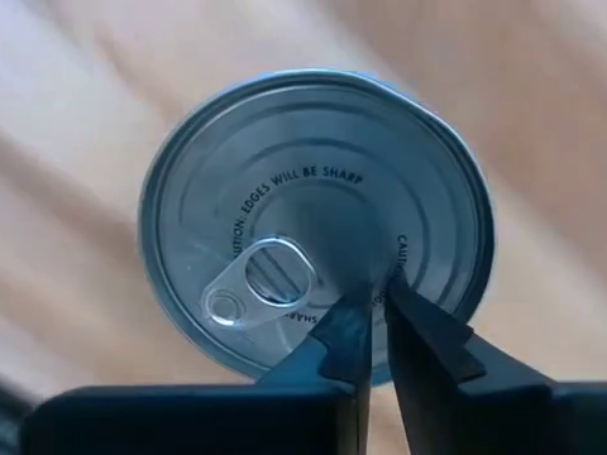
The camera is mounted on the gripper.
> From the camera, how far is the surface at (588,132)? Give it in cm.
10.2 centimetres or so.
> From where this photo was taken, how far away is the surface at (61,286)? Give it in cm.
About 13.3 centimetres.
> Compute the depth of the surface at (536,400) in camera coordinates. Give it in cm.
I'd say 3.7 centimetres.
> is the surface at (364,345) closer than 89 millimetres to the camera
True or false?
true
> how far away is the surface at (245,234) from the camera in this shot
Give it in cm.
Its depth is about 10.6 centimetres.
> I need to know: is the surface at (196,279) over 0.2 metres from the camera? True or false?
false
